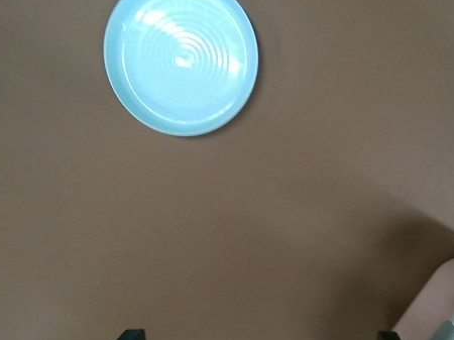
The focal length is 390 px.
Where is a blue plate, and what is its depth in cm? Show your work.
Position in the image: (180, 46)
Edge pixels: (104, 54), (257, 54)
Span in the image = 257 - 104 = 153 px
Real span ≈ 18.4 cm
Distance from the camera = focal length · real span / span in the image = 390 · 18.4 / 153 = 46.9 cm
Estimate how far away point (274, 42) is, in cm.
48.1
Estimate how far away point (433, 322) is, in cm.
44.4
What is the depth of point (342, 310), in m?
0.558
